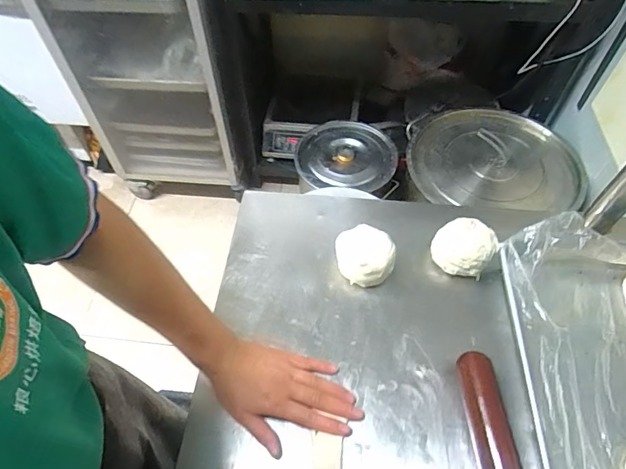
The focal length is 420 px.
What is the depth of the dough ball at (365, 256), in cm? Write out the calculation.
Endpoints: (365, 224), (365, 288)
Real size ≈ 8.6 cm
Apparent size = 288 - 224 = 64 px
Distance = focal length · real size / apparent size = 420 · 8.6 / 64 = 56.4 cm
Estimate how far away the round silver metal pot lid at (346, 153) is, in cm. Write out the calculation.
Endpoints: (293, 156), (399, 156)
Real size ≈ 34.1 cm
Apparent size = 399 - 293 = 106 px
Distance = focal length · real size / apparent size = 420 · 34.1 / 106 = 135.1 cm
